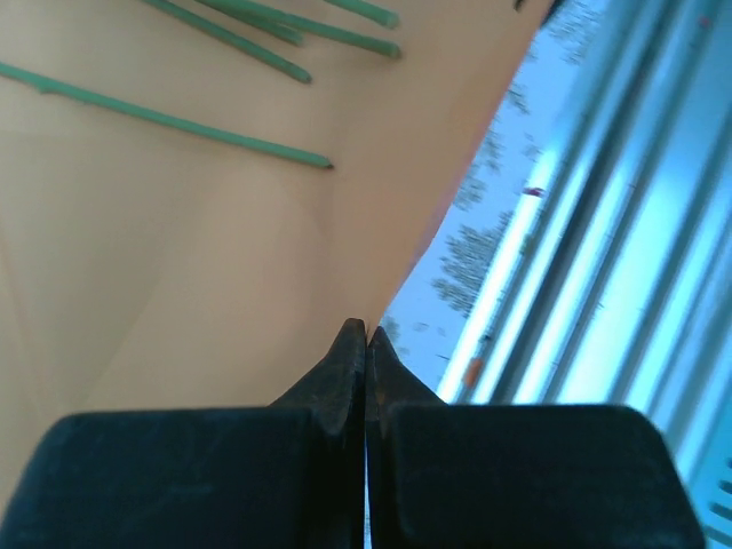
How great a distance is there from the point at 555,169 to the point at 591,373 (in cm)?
9.7

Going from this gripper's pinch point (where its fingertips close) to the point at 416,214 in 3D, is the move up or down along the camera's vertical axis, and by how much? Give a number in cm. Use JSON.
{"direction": "up", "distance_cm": 4.6}

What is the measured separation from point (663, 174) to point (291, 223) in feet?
0.58

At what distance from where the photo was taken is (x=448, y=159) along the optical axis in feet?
0.67

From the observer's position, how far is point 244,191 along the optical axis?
0.667 ft

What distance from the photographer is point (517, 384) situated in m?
0.20

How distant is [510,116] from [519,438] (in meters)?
0.21

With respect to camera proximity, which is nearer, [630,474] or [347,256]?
[630,474]

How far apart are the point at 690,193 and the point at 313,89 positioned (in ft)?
0.61

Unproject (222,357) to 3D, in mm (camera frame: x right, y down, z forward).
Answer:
(-62, 36, 199)

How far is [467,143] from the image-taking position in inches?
8.05

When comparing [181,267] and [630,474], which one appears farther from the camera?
[181,267]

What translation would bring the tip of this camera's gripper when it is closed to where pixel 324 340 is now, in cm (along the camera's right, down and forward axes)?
(-1.8, 1.0, 5.0)

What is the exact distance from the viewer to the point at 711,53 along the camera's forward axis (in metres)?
0.22

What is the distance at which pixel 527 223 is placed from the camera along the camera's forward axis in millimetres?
210

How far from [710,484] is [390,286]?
0.17 meters

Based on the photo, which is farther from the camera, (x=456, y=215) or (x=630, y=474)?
(x=456, y=215)

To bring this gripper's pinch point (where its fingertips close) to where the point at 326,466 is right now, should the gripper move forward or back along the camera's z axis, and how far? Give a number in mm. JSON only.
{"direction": "back", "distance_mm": 104}

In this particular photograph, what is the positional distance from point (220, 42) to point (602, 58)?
0.602ft

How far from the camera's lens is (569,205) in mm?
211

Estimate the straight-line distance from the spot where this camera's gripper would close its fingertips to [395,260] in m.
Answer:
0.06

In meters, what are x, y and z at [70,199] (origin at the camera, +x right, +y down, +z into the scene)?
(-0.133, -0.035, 0.203)

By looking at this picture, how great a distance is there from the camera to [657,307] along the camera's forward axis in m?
0.21

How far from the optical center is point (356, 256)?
0.20 metres

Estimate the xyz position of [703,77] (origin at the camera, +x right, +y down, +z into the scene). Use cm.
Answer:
(16.6, -9.6, 21.5)
